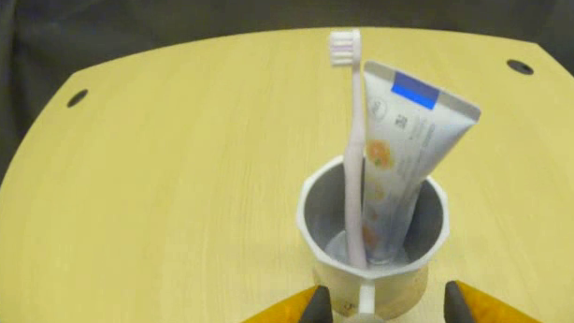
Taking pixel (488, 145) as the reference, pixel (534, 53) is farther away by 0.164 meters.
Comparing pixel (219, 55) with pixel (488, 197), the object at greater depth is pixel (219, 55).
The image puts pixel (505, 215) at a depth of 0.241 meters.
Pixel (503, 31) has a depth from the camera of 0.493 meters.
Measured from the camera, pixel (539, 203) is 0.239 meters away.
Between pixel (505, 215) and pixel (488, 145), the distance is 0.116 meters.
